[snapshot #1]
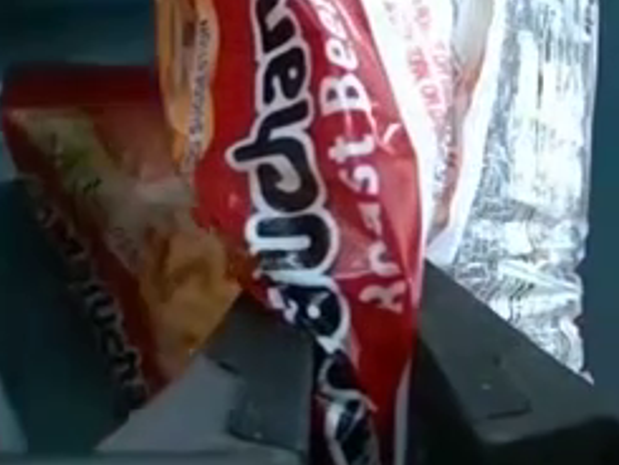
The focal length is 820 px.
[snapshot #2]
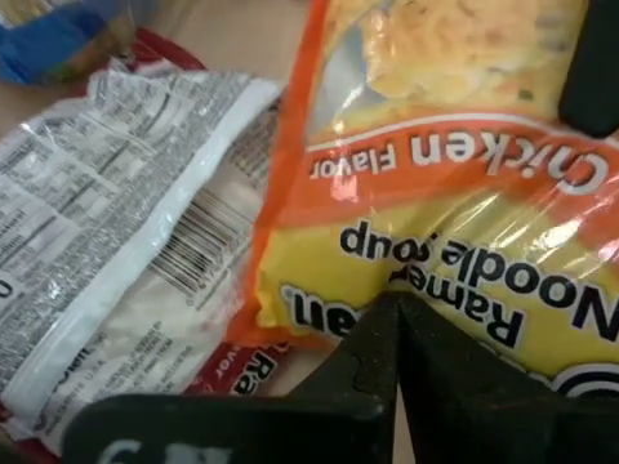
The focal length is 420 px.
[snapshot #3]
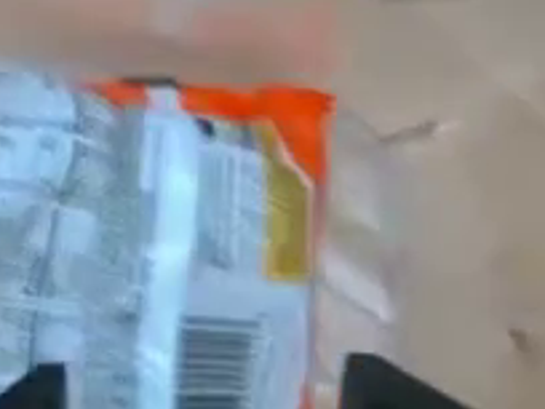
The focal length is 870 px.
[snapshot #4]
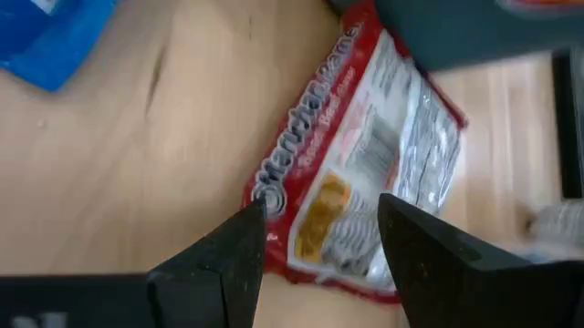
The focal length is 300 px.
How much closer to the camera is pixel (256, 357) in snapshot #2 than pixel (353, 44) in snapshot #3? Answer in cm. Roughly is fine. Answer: 13
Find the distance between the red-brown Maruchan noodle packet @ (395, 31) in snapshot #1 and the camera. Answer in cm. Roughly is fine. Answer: 10
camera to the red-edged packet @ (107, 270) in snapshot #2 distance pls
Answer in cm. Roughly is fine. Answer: 12
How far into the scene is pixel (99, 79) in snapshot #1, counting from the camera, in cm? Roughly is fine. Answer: 14
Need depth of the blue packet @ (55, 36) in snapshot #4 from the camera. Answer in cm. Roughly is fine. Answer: 9
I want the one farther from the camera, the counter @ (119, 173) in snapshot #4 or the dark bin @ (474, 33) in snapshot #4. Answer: dark bin
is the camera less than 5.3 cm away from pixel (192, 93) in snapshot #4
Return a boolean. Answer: false
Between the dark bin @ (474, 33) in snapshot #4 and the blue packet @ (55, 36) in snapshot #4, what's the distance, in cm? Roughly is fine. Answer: 18
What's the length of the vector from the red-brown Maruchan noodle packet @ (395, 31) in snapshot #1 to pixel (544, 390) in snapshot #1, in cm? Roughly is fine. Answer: 4
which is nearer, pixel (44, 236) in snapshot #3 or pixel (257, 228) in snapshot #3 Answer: pixel (44, 236) in snapshot #3
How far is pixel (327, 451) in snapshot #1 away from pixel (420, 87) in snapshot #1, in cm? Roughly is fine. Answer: 4
